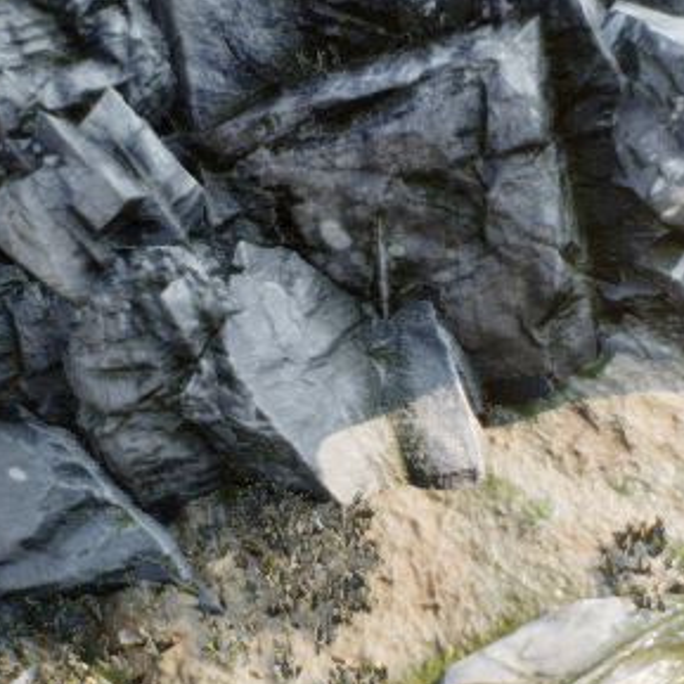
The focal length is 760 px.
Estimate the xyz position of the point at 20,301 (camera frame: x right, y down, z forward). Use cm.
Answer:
(-357, -48, 870)

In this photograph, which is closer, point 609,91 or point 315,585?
point 315,585

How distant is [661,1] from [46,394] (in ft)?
31.7

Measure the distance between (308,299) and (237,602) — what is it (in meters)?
3.59

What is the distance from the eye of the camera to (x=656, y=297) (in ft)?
35.6

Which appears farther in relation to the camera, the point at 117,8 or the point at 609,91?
the point at 609,91

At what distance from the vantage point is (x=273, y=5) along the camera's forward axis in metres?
9.17

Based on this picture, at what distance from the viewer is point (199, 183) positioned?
359 inches

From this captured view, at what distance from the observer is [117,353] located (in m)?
8.67

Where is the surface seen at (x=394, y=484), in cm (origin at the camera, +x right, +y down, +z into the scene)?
(66, 170, 932)

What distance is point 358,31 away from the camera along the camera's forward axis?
929cm

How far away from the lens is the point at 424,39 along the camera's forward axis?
30.5 feet

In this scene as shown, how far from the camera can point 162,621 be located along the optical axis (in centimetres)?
854

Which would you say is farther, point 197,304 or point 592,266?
point 592,266

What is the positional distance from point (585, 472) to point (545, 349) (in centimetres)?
167

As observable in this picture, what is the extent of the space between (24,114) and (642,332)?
8470 mm

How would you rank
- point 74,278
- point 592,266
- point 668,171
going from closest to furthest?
point 74,278 < point 668,171 < point 592,266

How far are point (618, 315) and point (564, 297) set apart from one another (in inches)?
63.5

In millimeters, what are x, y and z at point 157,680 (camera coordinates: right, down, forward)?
(-1891, 3492, 8237)

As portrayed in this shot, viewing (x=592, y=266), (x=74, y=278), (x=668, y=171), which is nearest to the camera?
(x=74, y=278)

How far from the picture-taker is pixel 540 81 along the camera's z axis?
8959 mm

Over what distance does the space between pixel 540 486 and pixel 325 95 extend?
5.33 meters

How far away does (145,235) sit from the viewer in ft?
28.8
